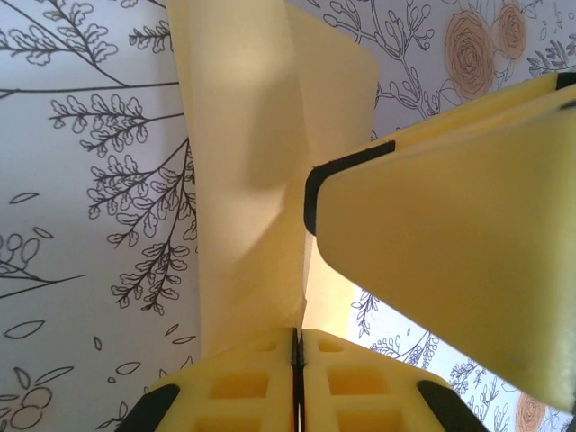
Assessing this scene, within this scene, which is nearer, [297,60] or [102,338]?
[102,338]

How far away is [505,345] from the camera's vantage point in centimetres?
4.2

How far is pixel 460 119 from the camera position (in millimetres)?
78

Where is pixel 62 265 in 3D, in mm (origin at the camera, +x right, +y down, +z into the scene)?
(-50, 11, 75)

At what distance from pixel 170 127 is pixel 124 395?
6.6 cm

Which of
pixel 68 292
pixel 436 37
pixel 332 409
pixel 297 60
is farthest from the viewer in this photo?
pixel 436 37

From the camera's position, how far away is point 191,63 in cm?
8.7

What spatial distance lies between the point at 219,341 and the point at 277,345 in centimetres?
2.2

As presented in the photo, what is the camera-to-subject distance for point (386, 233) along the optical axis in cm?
5.1

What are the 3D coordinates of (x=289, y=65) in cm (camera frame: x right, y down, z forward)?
(-0.1, -4.4, 10.1)

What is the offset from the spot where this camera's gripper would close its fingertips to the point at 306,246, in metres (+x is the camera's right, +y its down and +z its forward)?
(0.003, -0.025, 0.012)

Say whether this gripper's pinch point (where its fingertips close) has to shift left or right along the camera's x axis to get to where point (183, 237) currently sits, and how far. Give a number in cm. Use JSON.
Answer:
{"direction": "left", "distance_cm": 2.9}

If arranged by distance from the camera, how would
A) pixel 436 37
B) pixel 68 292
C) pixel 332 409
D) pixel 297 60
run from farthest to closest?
pixel 436 37, pixel 297 60, pixel 68 292, pixel 332 409

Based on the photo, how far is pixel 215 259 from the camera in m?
0.092

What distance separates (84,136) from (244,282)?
52 mm

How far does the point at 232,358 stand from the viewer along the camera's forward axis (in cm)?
7.3

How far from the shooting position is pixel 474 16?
154 mm

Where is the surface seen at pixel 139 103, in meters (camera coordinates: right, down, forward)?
(-0.036, -0.027, 0.082)

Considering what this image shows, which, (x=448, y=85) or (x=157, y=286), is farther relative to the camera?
(x=448, y=85)

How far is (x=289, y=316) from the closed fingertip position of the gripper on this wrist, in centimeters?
1.1

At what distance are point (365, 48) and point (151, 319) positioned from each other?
0.108m

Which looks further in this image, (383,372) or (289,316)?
(289,316)

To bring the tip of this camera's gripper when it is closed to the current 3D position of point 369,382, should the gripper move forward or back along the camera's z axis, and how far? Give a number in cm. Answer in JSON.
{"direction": "back", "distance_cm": 2.3}

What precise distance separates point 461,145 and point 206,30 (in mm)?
72

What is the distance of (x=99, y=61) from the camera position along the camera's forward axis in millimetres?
77

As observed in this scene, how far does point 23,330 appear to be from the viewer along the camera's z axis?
0.072 metres

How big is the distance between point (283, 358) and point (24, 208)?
0.062 m
